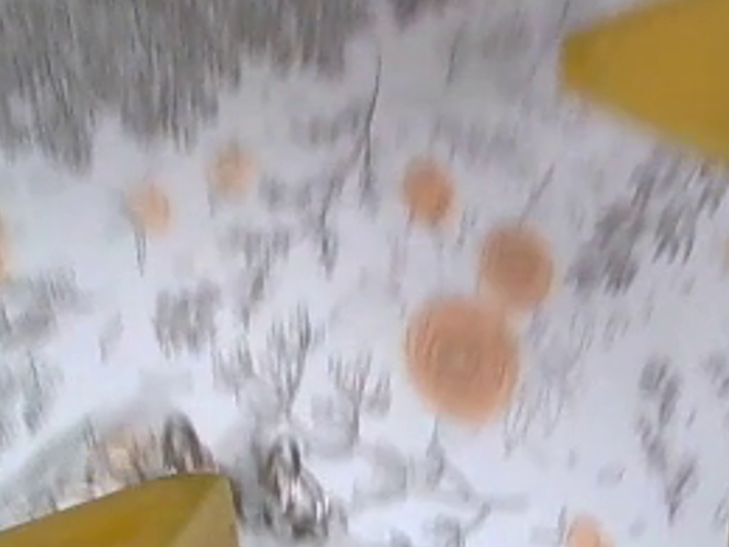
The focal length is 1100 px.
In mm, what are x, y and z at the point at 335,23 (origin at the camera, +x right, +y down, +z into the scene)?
(-10, -85, 369)

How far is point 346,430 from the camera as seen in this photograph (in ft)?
1.045

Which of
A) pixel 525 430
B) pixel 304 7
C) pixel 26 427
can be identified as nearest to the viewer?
pixel 26 427

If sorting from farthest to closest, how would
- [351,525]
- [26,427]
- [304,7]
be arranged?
1. [304,7]
2. [351,525]
3. [26,427]

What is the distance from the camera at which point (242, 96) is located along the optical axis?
0.343 meters

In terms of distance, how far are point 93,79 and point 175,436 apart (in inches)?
4.17

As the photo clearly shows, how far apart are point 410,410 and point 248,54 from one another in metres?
0.123

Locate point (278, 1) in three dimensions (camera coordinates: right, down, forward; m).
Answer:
(-0.029, -0.091, 0.362)

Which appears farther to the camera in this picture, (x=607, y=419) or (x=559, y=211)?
(x=559, y=211)

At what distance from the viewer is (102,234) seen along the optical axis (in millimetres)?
308

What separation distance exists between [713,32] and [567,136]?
0.228m

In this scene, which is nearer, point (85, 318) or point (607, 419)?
point (85, 318)

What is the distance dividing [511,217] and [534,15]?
0.092 metres

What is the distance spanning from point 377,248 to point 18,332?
0.357 feet

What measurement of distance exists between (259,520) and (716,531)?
0.513 feet

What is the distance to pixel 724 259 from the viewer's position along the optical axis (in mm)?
410

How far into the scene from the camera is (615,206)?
0.395 meters

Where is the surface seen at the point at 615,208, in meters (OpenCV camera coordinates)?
(0.092, -0.023, 0.395)

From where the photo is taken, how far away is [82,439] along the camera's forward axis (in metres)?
0.287

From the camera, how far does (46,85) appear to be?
12.46 inches

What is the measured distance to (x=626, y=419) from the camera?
36.2cm

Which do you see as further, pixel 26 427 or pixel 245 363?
pixel 245 363

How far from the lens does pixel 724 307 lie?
0.400 meters
